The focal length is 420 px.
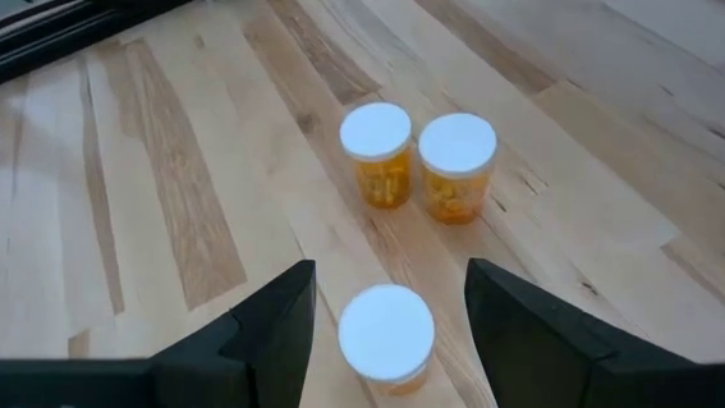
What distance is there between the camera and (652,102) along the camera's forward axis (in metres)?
0.323

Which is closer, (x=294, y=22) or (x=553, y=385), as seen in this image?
(x=553, y=385)

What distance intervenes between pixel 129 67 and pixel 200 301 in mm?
320

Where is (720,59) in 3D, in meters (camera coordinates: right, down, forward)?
(0.284, -0.115, 0.336)

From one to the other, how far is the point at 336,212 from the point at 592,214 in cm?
17.7

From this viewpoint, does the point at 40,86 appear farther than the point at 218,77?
Yes

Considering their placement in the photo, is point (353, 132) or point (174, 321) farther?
point (174, 321)

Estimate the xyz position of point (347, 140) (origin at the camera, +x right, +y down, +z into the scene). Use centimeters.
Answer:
(-1.0, -4.0, 26.4)

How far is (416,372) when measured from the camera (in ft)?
0.608

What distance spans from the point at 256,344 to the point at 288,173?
0.287 meters

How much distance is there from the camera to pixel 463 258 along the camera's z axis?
0.916ft

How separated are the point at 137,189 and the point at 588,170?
1.195ft

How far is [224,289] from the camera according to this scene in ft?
0.966

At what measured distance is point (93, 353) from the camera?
0.283 meters

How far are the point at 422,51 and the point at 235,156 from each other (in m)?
0.200

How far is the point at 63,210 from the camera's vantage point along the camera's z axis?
1.184 feet

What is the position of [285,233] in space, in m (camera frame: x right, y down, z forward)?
(-0.058, 0.022, 0.312)

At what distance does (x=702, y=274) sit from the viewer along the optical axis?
250mm

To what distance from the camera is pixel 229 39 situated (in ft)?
1.520

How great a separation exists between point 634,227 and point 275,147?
27.5 centimetres

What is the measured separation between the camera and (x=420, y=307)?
19.8cm

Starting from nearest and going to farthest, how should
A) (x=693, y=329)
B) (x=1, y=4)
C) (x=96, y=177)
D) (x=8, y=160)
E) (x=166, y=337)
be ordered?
(x=693, y=329) < (x=166, y=337) < (x=96, y=177) < (x=8, y=160) < (x=1, y=4)

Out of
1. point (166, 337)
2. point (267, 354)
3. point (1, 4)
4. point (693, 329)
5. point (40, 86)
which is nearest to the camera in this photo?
point (267, 354)
